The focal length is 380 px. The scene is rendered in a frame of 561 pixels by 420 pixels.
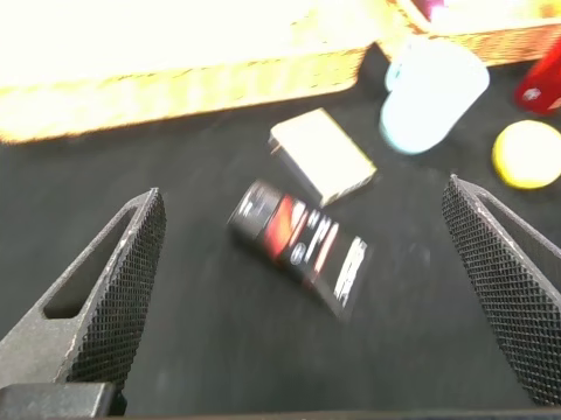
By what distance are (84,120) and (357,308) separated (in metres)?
0.306

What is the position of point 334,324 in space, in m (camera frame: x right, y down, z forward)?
(0.044, 0.094, 0.308)

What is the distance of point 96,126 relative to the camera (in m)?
0.368

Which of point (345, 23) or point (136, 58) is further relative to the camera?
point (345, 23)

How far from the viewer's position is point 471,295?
342 millimetres

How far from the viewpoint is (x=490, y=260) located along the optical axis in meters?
0.099

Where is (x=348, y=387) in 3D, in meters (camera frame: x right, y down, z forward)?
(0.052, 0.135, 0.287)

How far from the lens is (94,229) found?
317mm

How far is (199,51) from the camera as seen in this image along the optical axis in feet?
1.452

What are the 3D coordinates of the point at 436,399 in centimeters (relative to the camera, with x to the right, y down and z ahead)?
(12.0, 14.7, 29.2)

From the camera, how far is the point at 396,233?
366 millimetres

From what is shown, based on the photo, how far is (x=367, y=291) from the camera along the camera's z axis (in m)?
0.328

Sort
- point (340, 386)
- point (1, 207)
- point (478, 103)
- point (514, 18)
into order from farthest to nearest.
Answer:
point (514, 18), point (478, 103), point (1, 207), point (340, 386)

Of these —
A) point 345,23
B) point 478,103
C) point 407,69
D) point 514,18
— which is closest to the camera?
point 407,69

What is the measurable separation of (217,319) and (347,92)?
1.035 ft

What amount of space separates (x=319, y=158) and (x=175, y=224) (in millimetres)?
154

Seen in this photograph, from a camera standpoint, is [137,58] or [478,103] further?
[478,103]

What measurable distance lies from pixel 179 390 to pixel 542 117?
543 mm

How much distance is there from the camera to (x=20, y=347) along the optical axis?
0.223ft

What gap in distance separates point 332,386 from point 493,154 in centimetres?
32.7

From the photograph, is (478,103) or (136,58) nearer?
(136,58)

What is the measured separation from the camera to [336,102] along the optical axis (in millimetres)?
454

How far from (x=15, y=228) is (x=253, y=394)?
23.4 centimetres
